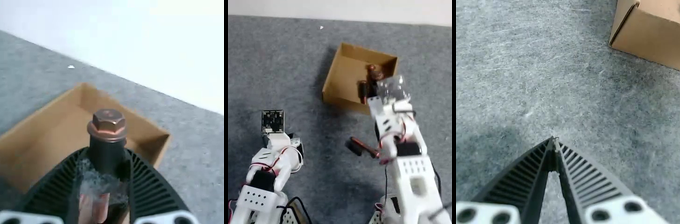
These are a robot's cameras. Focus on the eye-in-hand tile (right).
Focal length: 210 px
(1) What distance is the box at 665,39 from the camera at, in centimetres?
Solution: 17.0 cm
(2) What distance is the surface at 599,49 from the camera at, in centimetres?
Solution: 19.4 cm
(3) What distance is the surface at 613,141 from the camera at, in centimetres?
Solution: 16.5 cm
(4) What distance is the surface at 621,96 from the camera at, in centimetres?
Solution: 18.0 cm
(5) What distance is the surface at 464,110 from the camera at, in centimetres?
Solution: 15.7 cm
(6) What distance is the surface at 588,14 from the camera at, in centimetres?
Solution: 20.7 cm
